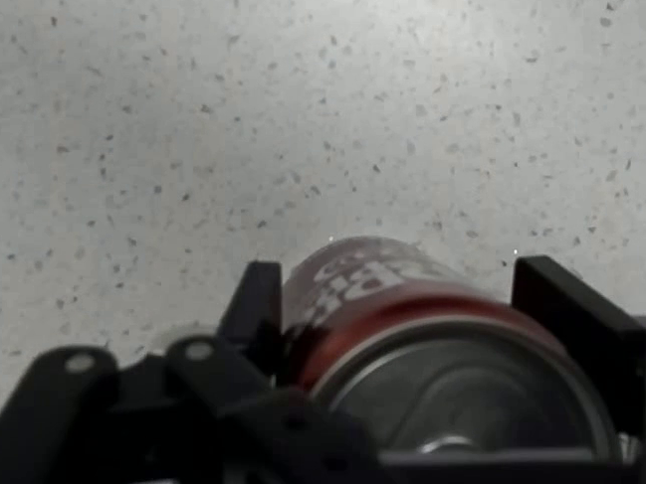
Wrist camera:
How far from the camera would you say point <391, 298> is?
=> 13.1 cm.
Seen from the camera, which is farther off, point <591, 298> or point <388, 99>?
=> Point <388, 99>.
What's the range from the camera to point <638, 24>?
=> 22.8 cm.
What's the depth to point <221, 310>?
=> 22.4 cm.
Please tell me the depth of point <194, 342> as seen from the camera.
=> 12.5 cm.
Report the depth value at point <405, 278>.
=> 14.5 cm.
